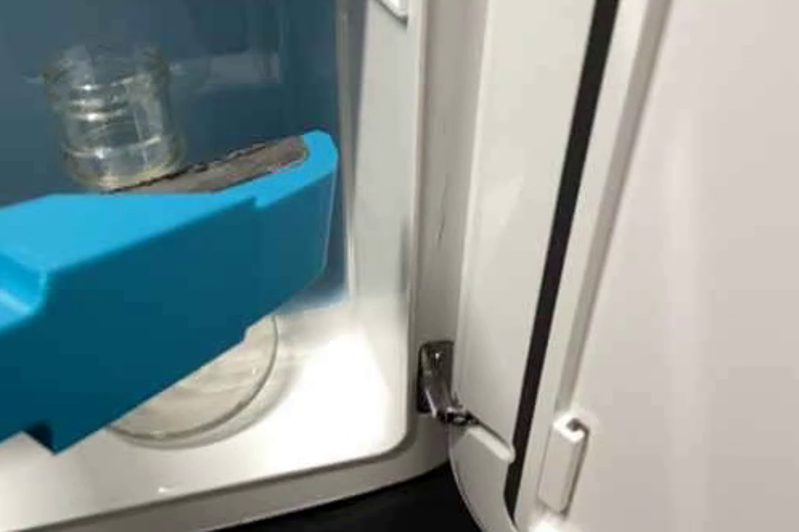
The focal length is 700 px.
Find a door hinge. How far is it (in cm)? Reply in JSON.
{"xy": [434, 399], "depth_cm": 23.9}
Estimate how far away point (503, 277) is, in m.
0.193
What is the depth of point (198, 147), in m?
0.400
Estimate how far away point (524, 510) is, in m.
0.223
